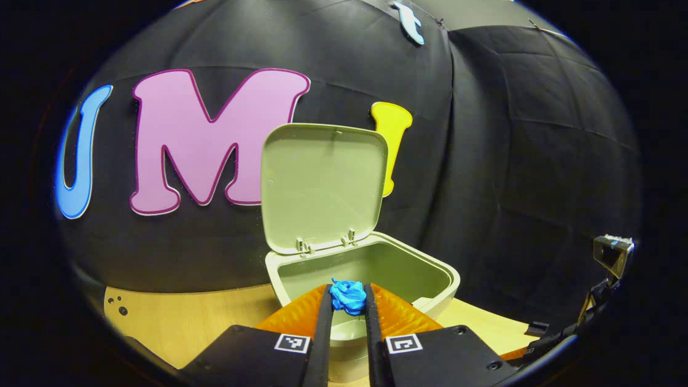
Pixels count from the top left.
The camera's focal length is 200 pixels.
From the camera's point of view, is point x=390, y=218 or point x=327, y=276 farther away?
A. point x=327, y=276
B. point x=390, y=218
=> B.
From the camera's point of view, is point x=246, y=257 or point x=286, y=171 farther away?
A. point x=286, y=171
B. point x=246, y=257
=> B.
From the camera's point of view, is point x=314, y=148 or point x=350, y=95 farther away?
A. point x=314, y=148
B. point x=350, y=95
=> B.
